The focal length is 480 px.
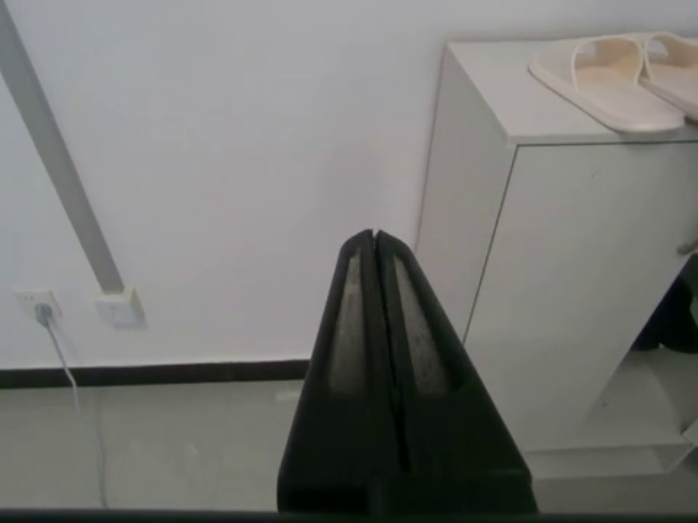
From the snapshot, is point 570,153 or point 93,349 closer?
point 570,153

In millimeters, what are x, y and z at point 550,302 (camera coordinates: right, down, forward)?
(245, 51, 581)

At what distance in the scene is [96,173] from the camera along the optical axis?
0.706m

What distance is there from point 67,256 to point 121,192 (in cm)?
17.6

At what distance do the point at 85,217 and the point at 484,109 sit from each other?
2.050 ft

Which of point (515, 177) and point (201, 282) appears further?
point (201, 282)

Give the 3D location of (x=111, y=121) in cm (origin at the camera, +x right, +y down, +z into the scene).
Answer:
(-33.9, -20.0, 65.9)

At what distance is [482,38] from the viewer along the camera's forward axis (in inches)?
25.58

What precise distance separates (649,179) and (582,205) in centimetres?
6.7

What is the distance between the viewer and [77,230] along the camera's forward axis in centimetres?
74.7

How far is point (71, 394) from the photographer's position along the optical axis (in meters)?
1.010

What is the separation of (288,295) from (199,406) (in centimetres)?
34.1

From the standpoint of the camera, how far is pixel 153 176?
719 mm

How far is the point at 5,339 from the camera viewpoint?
91.8cm

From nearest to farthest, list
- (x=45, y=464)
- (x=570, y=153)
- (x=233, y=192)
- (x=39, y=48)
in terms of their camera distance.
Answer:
(x=570, y=153) → (x=39, y=48) → (x=233, y=192) → (x=45, y=464)

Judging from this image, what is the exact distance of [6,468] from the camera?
908 millimetres

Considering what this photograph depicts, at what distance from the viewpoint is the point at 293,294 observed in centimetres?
91.0

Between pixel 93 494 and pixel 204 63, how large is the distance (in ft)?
2.712

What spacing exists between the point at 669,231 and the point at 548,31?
12.74 inches

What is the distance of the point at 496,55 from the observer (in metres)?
0.574

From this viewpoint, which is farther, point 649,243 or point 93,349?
point 93,349

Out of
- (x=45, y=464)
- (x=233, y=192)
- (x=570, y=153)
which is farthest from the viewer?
(x=45, y=464)

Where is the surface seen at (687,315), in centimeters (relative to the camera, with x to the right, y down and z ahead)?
(56.8, 9.2, 80.0)
